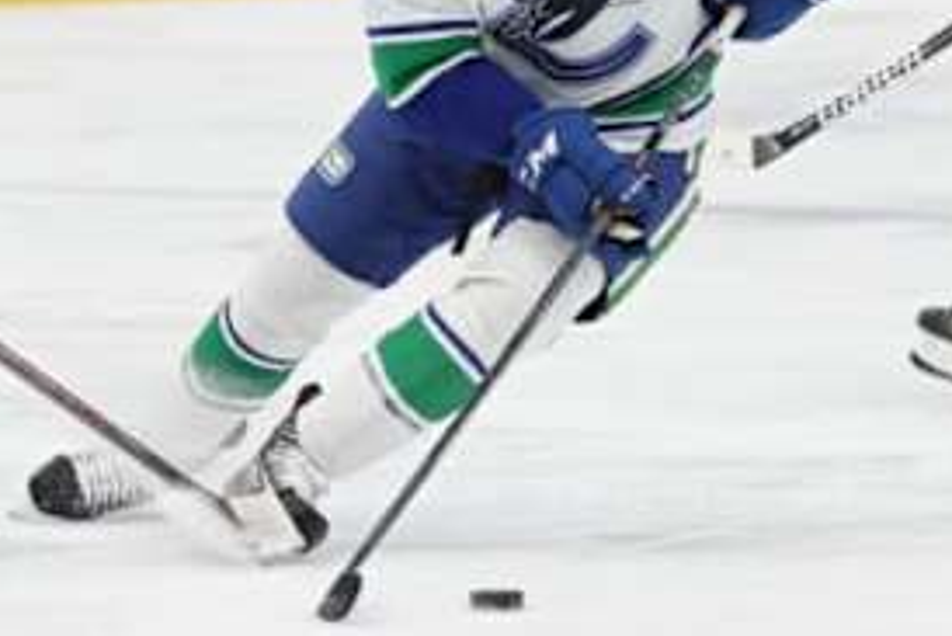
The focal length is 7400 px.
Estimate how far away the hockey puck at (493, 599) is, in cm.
711.0
